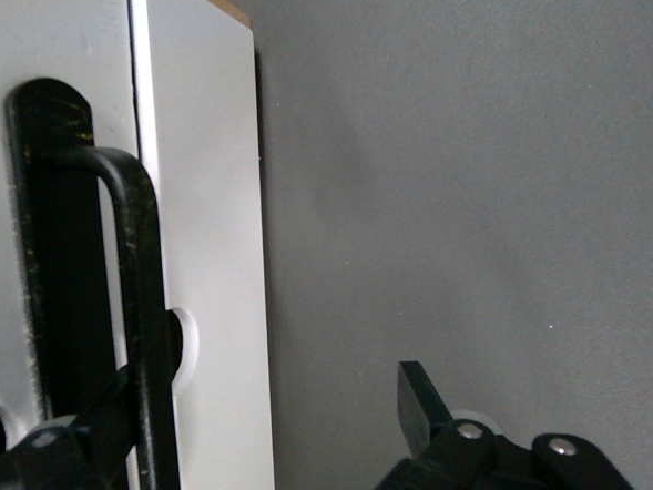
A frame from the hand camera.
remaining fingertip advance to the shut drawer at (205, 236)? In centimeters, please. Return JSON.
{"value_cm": 5.1}
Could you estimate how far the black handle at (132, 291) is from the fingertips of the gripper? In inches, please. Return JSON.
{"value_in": 2.8}
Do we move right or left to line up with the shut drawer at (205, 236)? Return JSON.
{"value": "left"}
